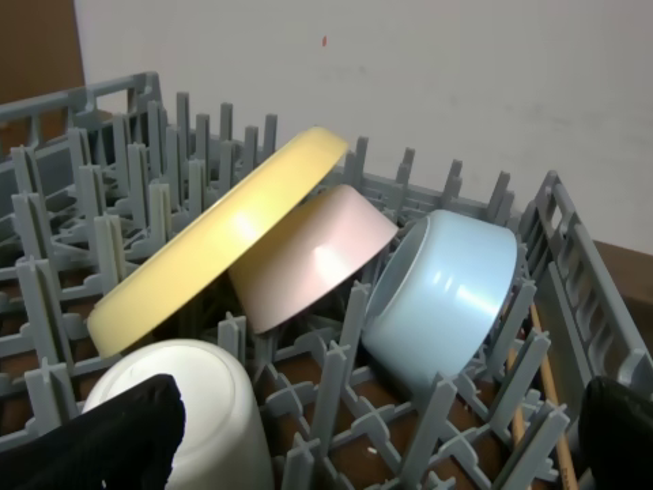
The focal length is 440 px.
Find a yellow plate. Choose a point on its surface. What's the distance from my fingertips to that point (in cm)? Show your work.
Where the fingertips would meet: pixel (371, 402), depth ≈ 9.5 cm
Yellow plate: pixel (204, 249), depth ≈ 18.4 cm
Forward = object depth − fingertip depth = 18.4 − 9.5 = 8.9 cm
Right of the fingertips ≈ -7.0 cm
Down from the fingertips ≈ -3.2 cm
Distance = √(forward² + right² + down²) = √(8.9² + (-7.0)² + (-3.2)²) = 11.8 cm
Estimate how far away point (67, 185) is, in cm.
42.3
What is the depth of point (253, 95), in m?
0.598
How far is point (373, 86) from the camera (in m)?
0.564
